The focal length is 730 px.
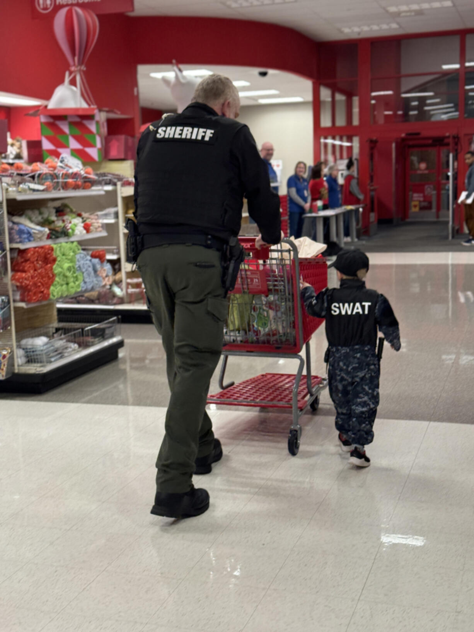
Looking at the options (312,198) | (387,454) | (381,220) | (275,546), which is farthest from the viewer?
(381,220)

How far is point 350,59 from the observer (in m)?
16.4

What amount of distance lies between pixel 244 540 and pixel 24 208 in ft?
11.0

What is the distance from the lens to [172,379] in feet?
9.73

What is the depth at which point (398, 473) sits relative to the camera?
3.17m

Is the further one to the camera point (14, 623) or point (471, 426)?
point (471, 426)

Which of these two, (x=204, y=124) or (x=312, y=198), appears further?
(x=312, y=198)

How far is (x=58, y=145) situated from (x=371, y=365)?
5.08 m

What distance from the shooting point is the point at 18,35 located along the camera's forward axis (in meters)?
9.65

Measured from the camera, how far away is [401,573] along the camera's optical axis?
2.34 meters

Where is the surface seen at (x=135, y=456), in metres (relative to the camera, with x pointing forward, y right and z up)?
(3.47, -0.48, -0.67)

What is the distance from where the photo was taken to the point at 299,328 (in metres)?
3.53

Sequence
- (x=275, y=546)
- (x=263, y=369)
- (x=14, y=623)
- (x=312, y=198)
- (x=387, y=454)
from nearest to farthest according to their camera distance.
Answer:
(x=14, y=623) → (x=275, y=546) → (x=387, y=454) → (x=263, y=369) → (x=312, y=198)

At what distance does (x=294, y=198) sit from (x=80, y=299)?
5127 millimetres

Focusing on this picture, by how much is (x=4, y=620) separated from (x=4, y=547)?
0.49 metres

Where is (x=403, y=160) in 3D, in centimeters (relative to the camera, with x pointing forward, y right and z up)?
(2131, 490, 455)

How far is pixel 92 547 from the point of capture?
2582mm

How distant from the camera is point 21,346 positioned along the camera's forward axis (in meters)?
4.77

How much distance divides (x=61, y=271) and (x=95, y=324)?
0.63 m

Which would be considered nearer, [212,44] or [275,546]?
[275,546]

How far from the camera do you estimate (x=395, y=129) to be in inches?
641

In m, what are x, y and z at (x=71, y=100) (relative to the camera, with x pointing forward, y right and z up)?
(7.25, -1.65, 2.15)

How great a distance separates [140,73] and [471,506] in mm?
14287
